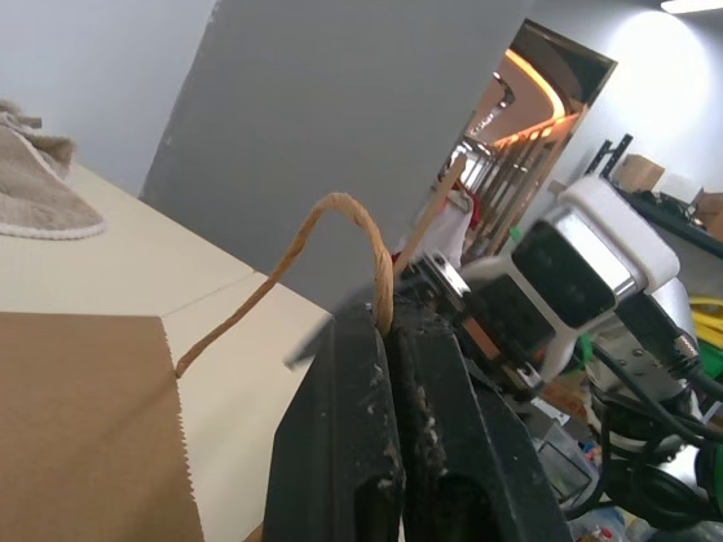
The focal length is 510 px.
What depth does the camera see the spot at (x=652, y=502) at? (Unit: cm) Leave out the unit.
32.1
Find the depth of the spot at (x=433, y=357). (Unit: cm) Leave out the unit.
7.2
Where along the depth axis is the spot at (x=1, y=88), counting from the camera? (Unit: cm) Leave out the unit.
62.2
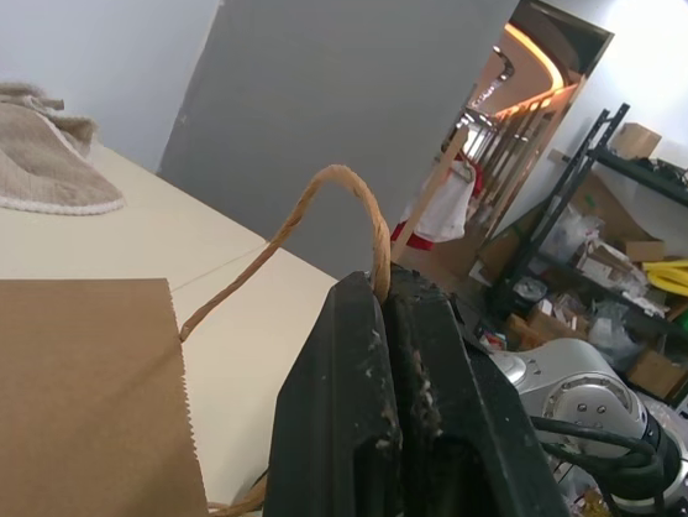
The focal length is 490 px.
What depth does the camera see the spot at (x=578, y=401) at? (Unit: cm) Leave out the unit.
29.5
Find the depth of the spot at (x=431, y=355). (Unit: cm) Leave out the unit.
6.6
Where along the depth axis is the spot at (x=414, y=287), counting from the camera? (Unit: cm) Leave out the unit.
8.2
